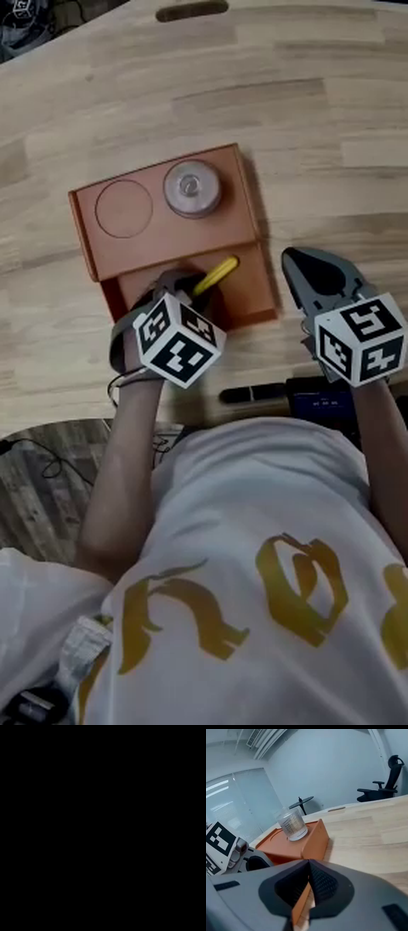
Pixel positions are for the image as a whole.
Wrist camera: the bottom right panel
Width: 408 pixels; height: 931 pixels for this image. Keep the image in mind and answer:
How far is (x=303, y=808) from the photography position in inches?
81.28

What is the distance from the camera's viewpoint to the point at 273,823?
97.64 inches

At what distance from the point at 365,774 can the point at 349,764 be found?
41.9 centimetres

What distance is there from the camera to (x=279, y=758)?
180.8 cm

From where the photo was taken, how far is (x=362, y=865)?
0.146 metres

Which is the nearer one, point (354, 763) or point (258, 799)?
point (354, 763)

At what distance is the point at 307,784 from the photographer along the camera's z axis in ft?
6.540

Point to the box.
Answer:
[312, 839]

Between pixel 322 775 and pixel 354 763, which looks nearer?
pixel 354 763

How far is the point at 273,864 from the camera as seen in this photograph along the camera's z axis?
0.680 ft

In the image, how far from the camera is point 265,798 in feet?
7.351

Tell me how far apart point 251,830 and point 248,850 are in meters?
2.259

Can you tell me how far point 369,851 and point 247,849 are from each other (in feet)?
0.988

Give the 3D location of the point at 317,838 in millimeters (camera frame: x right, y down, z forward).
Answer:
(27, 22, 202)

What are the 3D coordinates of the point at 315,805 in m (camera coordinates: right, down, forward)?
(0.256, -0.732, 2.323)

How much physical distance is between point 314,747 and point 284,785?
1438 millimetres

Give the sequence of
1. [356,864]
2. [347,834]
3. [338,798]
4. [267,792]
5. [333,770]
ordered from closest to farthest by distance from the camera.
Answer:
[356,864], [347,834], [333,770], [338,798], [267,792]

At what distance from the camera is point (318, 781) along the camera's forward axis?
71.28 inches
